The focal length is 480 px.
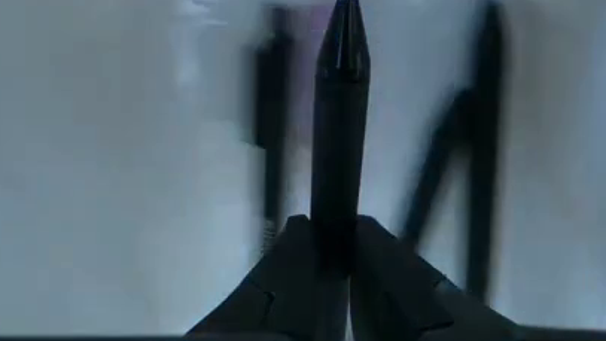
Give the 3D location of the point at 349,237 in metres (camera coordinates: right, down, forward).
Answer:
(0.009, 0.013, 0.094)

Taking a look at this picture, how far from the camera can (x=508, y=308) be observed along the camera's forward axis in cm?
17.4

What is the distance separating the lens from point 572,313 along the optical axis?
0.564 ft

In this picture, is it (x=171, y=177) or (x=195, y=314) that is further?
(x=195, y=314)

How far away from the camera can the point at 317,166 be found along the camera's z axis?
10.1 centimetres

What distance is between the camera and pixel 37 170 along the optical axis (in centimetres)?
17.0

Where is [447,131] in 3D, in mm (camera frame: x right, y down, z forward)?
(45, -12, 152)

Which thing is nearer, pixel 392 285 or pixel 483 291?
pixel 392 285

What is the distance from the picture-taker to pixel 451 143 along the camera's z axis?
0.153 meters

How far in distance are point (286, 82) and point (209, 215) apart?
5.6 cm

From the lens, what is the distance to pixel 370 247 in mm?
86

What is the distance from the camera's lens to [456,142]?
0.501ft

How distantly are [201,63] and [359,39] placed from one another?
0.074 m

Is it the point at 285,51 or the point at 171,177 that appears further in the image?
the point at 171,177

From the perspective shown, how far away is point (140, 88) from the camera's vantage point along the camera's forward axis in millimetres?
155

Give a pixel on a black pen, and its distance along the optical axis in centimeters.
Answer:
(335, 110), 9.4 centimeters

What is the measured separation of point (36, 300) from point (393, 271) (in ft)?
0.541

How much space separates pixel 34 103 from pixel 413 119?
0.126 metres
